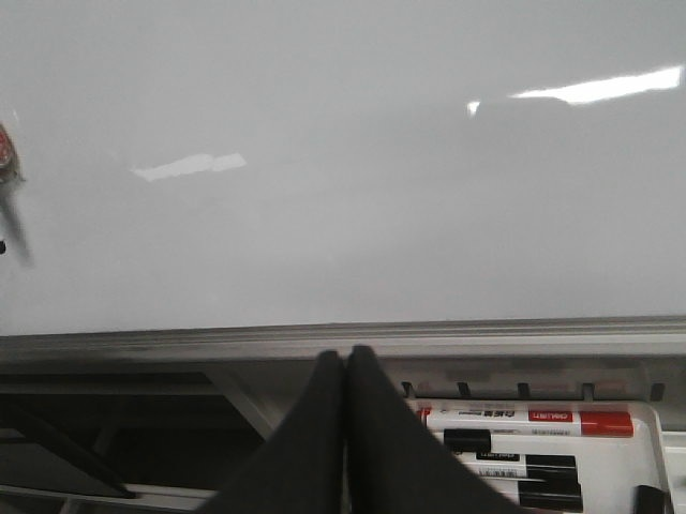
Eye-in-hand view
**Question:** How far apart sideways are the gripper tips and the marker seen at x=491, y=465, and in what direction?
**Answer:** Should be 9.7 centimetres right.

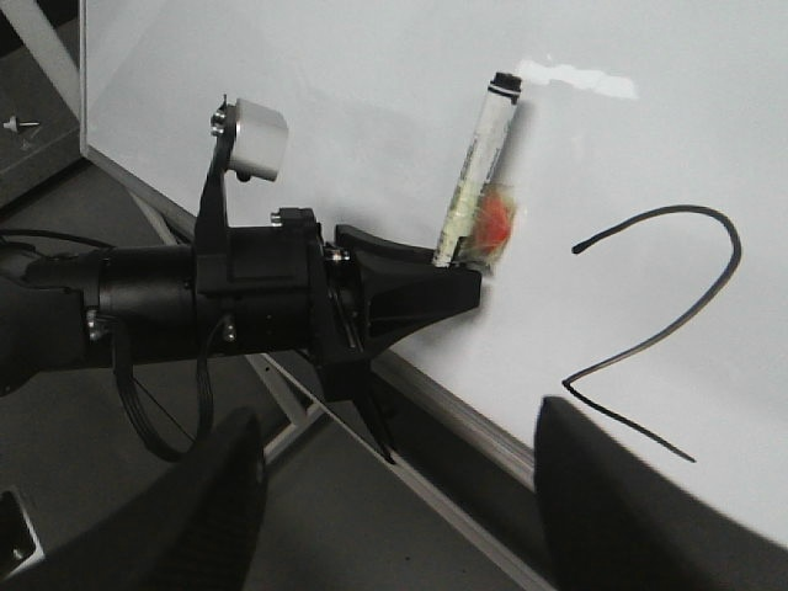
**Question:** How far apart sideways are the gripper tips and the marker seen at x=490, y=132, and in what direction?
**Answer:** Should be 4.6 centimetres right.

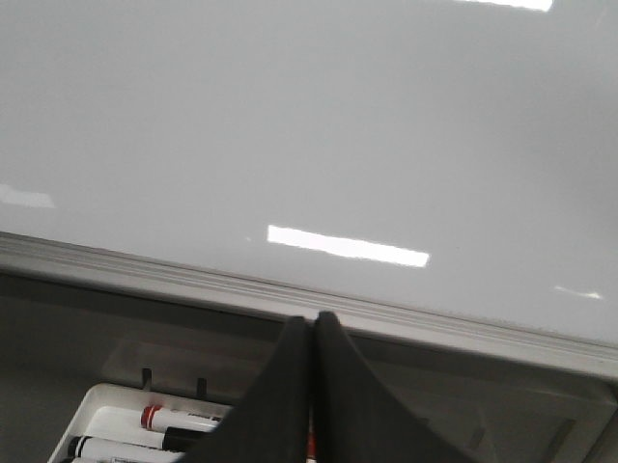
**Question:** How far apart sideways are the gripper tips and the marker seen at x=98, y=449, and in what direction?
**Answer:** Should be 14.1 centimetres left.

